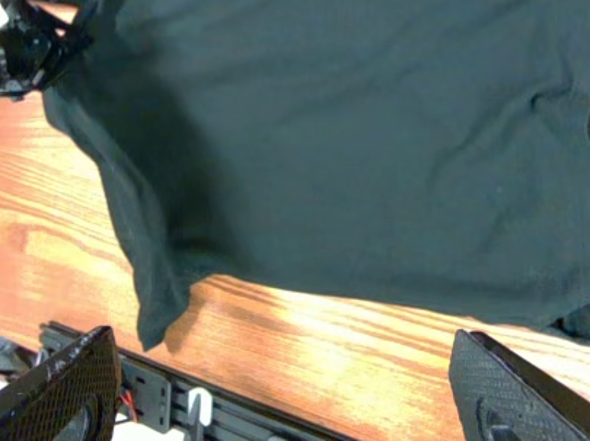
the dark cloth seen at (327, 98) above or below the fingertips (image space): Above.
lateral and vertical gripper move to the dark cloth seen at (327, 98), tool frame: 3 cm to the right, 5 cm down.
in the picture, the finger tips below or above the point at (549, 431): Above.
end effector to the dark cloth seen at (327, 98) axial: 36 cm.
